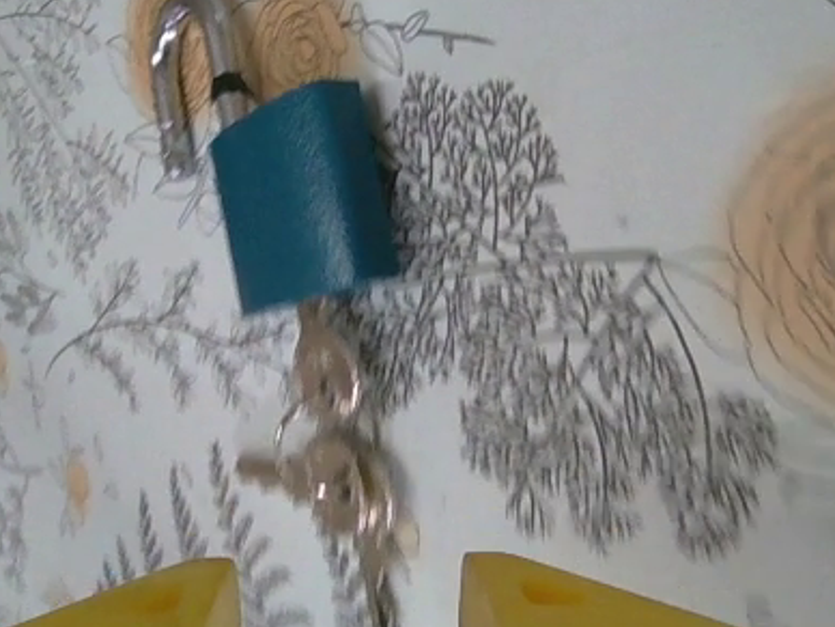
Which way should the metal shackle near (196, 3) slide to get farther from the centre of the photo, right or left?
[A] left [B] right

A

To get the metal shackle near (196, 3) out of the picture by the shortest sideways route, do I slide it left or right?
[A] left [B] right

A

